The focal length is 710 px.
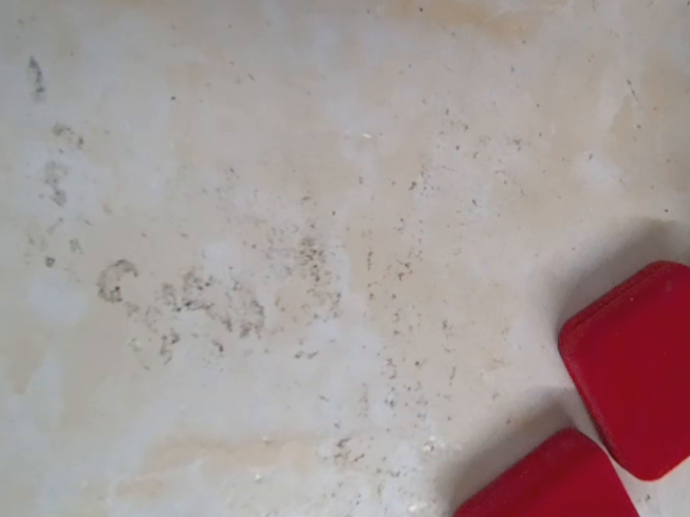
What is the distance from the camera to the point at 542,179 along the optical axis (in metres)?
0.235

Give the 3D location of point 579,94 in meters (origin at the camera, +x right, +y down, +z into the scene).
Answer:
(0.082, -0.053, 0.232)

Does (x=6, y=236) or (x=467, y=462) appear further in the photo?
(x=467, y=462)

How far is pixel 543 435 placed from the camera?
24.7 cm

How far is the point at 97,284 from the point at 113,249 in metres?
0.010

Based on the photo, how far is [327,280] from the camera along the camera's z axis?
0.231 m

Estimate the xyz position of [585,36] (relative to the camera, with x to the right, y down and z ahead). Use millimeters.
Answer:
(84, -71, 230)

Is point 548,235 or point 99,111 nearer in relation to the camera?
point 99,111

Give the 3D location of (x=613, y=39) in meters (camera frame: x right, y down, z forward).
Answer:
(0.094, -0.071, 0.231)

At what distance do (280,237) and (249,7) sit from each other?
6.5 centimetres

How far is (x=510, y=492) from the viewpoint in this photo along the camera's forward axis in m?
0.229

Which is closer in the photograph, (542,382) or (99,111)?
(99,111)

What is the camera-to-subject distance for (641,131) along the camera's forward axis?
0.237 meters

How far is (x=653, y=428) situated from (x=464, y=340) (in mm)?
70

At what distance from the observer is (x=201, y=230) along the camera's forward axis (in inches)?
8.85

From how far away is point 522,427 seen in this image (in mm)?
246

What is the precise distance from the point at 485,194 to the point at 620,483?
4.03 inches

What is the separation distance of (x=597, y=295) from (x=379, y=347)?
0.262 feet

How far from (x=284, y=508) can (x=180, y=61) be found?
134 millimetres

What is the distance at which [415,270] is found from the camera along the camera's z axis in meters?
0.234

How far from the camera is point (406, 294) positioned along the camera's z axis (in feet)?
0.769
